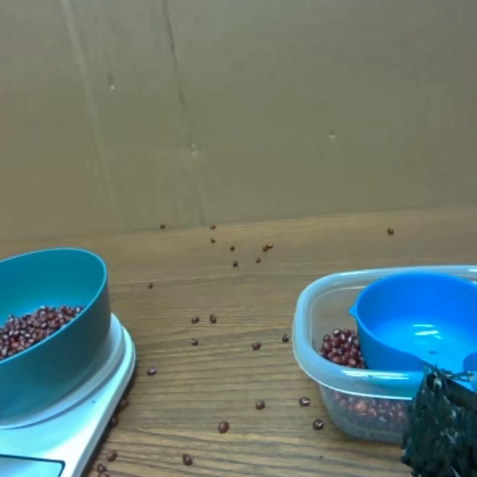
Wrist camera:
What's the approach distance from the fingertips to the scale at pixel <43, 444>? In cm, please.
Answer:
14.1 cm.
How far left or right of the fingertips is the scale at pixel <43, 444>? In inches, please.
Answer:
Maybe 4.6 in to the left.
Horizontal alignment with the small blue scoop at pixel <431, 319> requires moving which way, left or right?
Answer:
Right.
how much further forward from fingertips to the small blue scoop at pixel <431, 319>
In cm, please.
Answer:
Roughly 18.7 cm ahead of the tips.
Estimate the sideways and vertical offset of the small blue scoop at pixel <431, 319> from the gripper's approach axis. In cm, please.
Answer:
Shift 16.0 cm to the right and 11.3 cm down.
